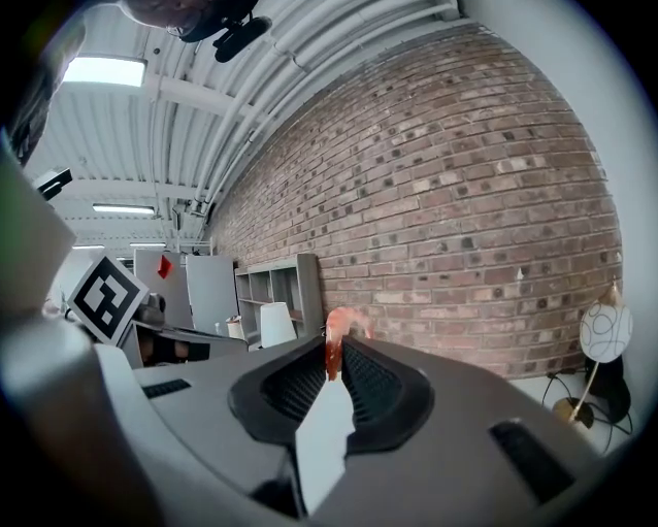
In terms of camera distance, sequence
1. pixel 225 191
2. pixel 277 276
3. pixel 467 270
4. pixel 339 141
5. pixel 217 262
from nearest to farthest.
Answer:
pixel 467 270, pixel 339 141, pixel 277 276, pixel 217 262, pixel 225 191

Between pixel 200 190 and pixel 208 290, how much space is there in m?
1.349

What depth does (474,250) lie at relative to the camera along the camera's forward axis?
38.5 cm

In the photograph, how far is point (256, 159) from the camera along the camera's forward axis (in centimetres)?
131.8

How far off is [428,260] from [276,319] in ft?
2.034

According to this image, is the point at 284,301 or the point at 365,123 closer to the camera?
the point at 365,123

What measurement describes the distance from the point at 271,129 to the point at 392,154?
48.05 inches

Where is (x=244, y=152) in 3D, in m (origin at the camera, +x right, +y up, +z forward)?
(-0.841, 1.094, 1.242)

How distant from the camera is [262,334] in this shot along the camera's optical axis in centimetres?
59.9

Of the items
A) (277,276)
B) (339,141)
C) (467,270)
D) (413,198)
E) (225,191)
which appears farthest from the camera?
(225,191)

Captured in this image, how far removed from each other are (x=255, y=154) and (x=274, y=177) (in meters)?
0.653

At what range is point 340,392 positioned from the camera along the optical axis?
19.74 inches

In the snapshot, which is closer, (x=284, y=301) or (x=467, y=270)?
(x=467, y=270)

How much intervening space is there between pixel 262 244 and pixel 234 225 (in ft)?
2.591

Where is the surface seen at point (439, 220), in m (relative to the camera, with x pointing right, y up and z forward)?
(0.379, 0.148, 0.453)

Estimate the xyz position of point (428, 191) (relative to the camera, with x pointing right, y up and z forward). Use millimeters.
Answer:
(356, 259, 468)

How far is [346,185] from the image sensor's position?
68.5 cm

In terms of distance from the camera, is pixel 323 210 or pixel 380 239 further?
pixel 323 210

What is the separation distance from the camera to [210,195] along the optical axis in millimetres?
1780

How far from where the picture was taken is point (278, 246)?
1059 millimetres

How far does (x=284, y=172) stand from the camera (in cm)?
100.0

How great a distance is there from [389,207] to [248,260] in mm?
1348

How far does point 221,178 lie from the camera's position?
1.522 m
